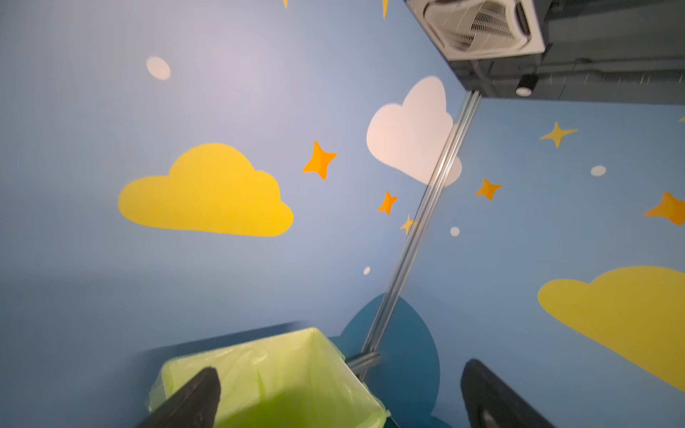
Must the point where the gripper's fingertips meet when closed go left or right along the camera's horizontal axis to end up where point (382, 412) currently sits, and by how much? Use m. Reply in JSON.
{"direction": "right", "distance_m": 0.073}

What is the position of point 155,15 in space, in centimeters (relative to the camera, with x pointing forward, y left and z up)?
(23.8, 18.1, 20.0)

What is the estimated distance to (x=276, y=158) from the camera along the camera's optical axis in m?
0.379

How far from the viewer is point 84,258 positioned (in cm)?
27.9

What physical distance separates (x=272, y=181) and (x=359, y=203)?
0.740 ft

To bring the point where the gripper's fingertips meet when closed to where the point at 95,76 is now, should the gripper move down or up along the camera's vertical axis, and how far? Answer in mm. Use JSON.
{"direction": "up", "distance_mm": 190}

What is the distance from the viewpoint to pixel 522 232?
0.590 meters

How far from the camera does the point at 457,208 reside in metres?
0.696

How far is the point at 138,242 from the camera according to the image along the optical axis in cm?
30.6

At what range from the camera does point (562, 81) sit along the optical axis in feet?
1.605

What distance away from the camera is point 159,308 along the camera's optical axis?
0.359 metres

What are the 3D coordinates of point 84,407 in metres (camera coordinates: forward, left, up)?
(0.348, 0.373, -0.240)

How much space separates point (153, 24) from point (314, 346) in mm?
503

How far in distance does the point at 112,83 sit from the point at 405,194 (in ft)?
1.920

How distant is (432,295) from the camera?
2.404 ft

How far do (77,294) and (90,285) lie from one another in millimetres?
14

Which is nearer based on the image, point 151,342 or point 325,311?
point 151,342

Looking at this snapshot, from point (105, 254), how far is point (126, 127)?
5.70 inches

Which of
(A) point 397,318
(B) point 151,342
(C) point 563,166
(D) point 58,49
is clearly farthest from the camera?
(A) point 397,318

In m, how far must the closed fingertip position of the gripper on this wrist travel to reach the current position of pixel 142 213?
0.323

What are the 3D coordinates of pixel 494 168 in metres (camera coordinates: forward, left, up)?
(0.638, -0.417, 0.157)

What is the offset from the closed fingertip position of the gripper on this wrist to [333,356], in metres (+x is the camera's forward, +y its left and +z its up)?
(0.366, 0.009, -0.173)

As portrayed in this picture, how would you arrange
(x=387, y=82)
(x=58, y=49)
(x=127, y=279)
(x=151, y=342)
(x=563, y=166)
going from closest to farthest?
(x=58, y=49) → (x=127, y=279) → (x=151, y=342) → (x=387, y=82) → (x=563, y=166)

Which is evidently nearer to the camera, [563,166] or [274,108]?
[274,108]

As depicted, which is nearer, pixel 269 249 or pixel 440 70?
pixel 269 249

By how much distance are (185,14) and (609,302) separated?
82.5 centimetres

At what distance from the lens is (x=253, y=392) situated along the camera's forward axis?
17.73 inches
